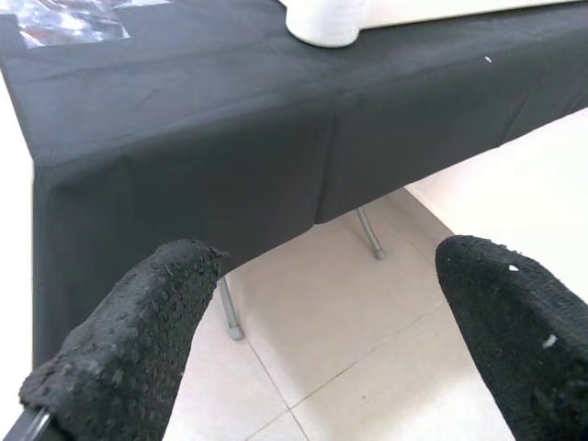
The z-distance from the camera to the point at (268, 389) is 760 mm.
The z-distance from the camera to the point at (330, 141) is 250 mm.
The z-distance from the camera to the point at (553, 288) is 68 mm.
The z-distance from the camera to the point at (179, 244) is 89 mm.
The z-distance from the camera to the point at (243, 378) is 766 mm.
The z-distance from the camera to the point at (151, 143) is 180 mm.
